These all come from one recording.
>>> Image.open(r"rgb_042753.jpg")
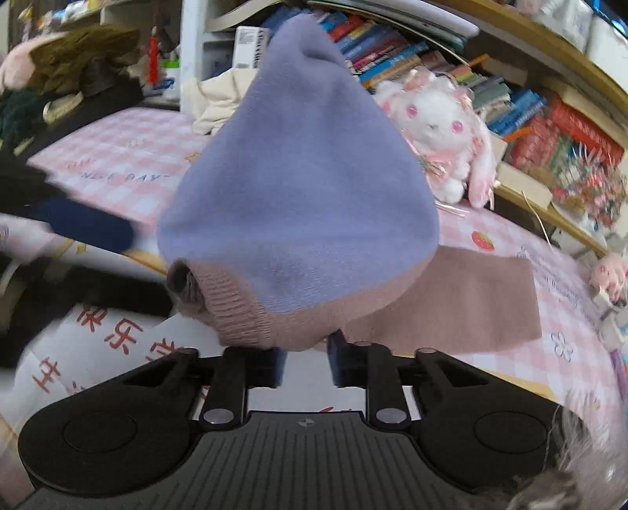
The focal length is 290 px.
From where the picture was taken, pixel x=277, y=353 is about 3.8 inches away.
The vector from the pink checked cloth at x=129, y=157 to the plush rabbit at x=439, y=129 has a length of 17.0 inches.
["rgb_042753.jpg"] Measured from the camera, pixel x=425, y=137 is 13.1 inches away.
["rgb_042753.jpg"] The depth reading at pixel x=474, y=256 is 11.7 inches.
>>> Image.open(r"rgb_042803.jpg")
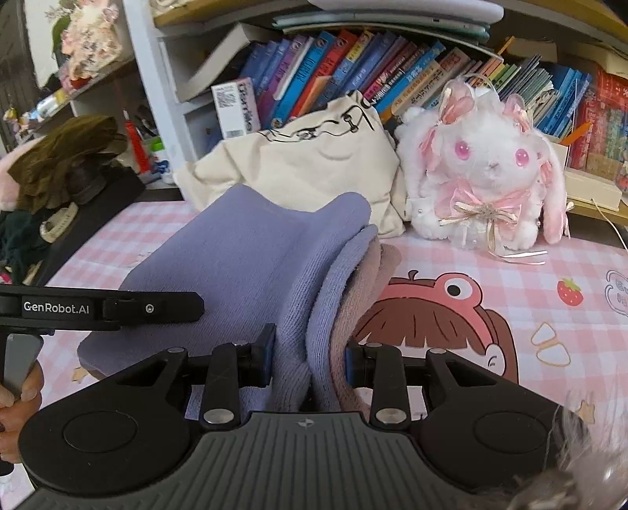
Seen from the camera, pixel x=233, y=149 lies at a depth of 14.8 inches.
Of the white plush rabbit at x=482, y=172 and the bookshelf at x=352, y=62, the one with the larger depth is the bookshelf.
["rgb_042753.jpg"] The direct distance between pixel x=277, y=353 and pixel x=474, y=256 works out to 11.4 inches.
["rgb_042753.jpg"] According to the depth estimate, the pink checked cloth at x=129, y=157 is 14.1 inches from the camera.
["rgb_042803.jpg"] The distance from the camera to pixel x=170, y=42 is 13.4 inches.
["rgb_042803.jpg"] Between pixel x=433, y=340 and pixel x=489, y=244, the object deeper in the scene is pixel x=489, y=244.
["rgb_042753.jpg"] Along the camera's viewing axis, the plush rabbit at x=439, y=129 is 12.5 inches out.
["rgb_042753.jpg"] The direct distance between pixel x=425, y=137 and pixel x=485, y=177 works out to 4.2 inches.
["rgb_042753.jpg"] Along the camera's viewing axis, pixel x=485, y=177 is 13.4 inches out.
